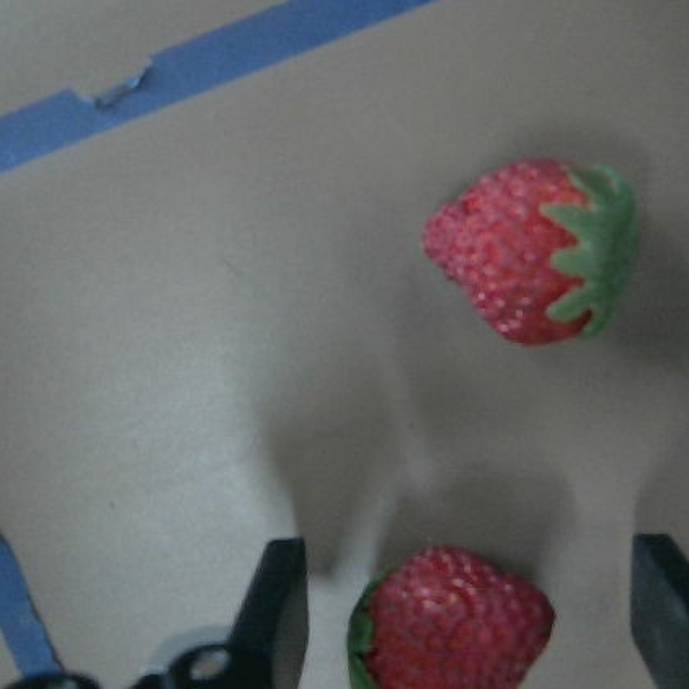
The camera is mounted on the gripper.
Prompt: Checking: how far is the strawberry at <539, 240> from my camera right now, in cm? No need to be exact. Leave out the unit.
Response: 12

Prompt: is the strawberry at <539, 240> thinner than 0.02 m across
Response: nope

